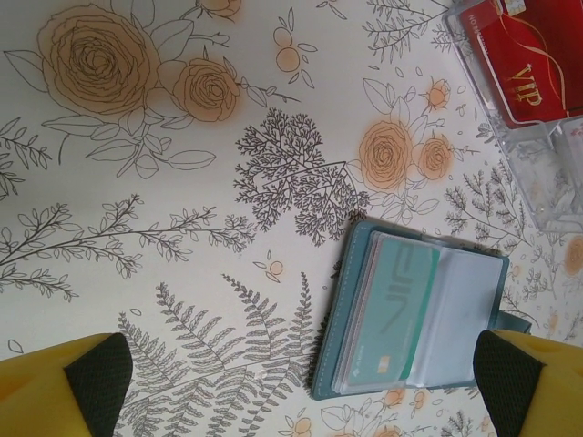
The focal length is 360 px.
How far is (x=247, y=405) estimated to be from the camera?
18.6 cm

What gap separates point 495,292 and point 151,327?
9.41 inches

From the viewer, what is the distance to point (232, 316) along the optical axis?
175 millimetres

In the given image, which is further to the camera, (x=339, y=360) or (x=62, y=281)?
(x=339, y=360)

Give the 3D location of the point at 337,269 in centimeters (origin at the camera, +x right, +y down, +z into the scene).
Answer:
(2.4, 2.8, 20.1)

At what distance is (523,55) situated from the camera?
0.684 ft

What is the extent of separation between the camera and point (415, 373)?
0.765 feet

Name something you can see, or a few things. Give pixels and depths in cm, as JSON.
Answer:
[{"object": "red card", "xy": [524, 77], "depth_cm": 21.7}, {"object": "teal card", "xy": [394, 304], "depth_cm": 21.3}]

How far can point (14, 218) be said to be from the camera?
12.8cm

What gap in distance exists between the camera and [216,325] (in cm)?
17.1

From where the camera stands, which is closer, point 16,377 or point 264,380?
point 16,377

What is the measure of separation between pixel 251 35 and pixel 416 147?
0.383 ft

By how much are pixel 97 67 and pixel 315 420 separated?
21.2 cm

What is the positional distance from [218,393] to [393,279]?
11.4 cm

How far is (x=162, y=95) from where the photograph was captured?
14.5 cm

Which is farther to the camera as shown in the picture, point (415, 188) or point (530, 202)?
point (530, 202)

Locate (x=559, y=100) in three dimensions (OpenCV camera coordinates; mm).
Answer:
(163, -73, 216)

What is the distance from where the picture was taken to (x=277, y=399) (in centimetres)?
19.5
